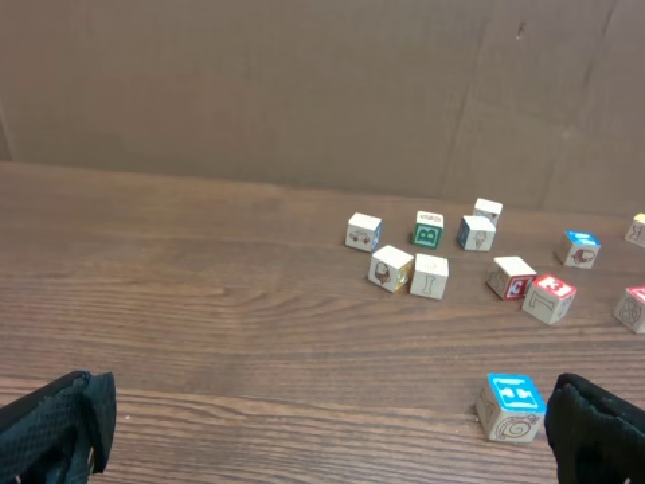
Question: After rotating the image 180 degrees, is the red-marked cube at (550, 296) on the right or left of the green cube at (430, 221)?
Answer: Left

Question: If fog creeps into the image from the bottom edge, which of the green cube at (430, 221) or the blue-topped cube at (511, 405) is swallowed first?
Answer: The blue-topped cube

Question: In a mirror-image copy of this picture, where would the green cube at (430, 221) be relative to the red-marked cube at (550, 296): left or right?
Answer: Right

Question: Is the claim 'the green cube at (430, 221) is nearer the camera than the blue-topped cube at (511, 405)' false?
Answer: Yes

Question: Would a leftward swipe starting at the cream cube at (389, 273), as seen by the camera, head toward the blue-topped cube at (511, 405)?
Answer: No

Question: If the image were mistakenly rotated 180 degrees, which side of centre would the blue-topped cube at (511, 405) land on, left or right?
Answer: Left

